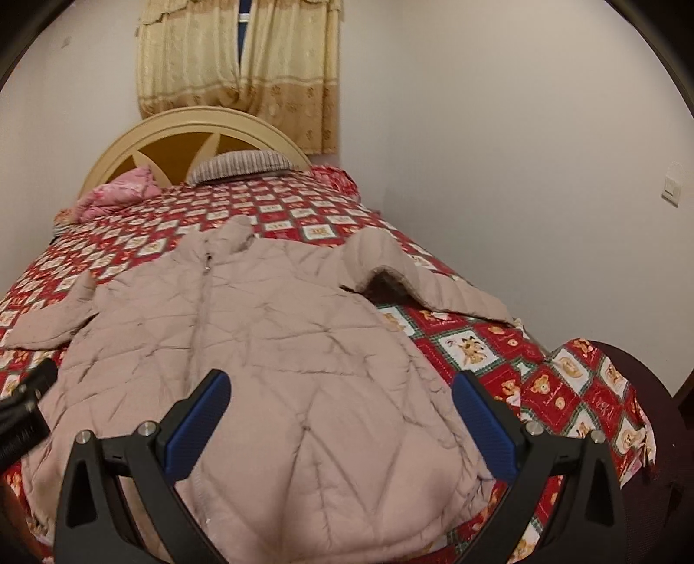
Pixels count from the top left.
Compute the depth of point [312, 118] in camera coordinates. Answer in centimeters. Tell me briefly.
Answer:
Close to 153.3 centimeters.
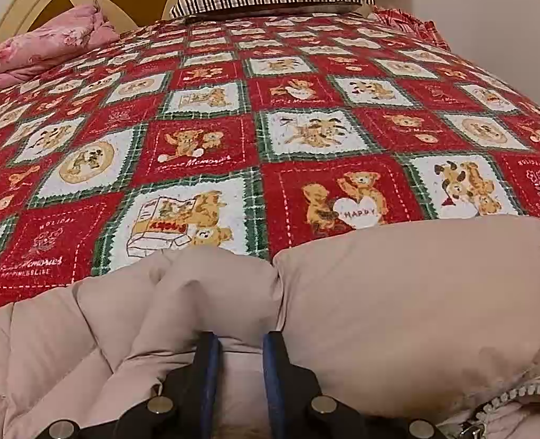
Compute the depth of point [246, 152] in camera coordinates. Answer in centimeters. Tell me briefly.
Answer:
Close to 23.9 centimeters.
